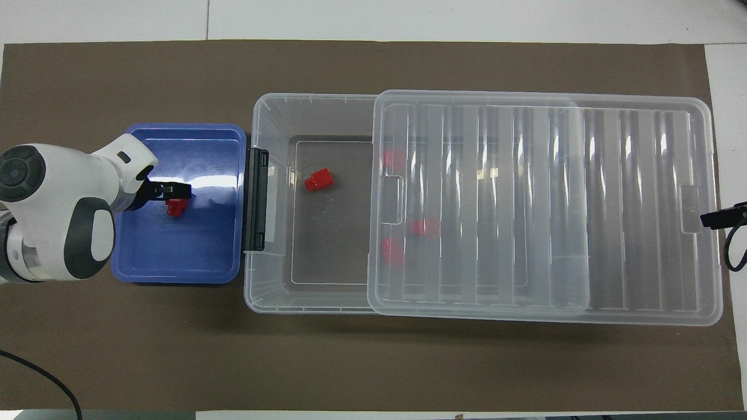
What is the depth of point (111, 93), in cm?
88.6
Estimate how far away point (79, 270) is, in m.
0.52
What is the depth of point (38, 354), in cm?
81.7
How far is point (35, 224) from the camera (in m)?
0.48
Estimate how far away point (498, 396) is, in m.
0.81
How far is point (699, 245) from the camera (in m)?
0.66
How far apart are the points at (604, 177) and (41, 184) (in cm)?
80.8
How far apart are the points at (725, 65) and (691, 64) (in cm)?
7.5
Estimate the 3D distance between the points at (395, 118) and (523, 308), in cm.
38.7
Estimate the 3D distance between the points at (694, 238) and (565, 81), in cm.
41.5
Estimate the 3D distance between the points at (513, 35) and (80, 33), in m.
0.99
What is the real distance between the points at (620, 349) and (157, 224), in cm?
100.1
